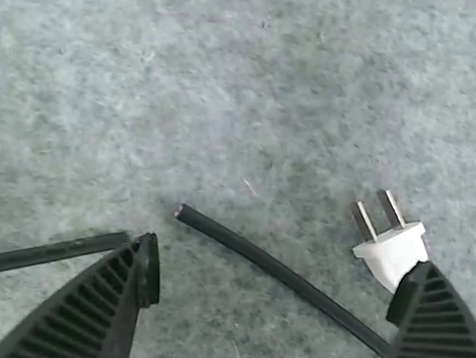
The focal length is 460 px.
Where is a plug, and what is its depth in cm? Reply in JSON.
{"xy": [392, 252], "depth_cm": 15.8}
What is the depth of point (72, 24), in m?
0.16
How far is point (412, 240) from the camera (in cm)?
15.9
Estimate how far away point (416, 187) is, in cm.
17.6
